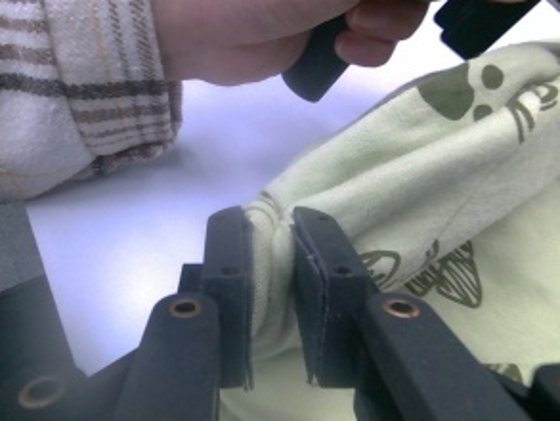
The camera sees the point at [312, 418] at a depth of 13 centimeters.
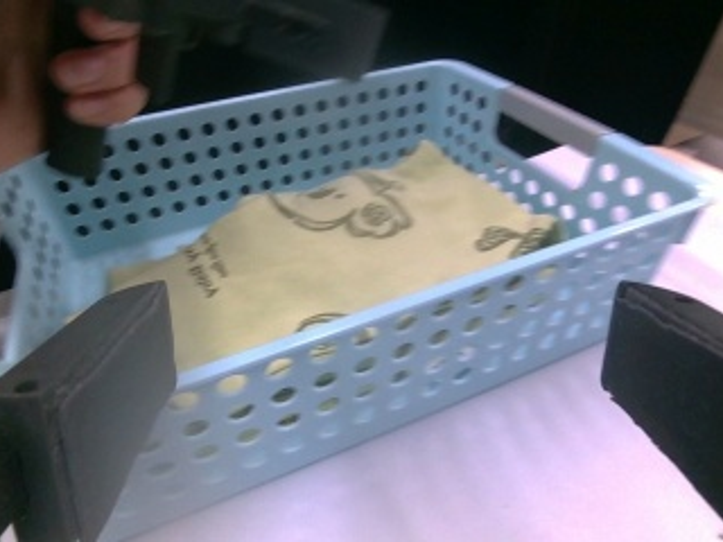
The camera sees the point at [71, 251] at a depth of 30 centimeters.
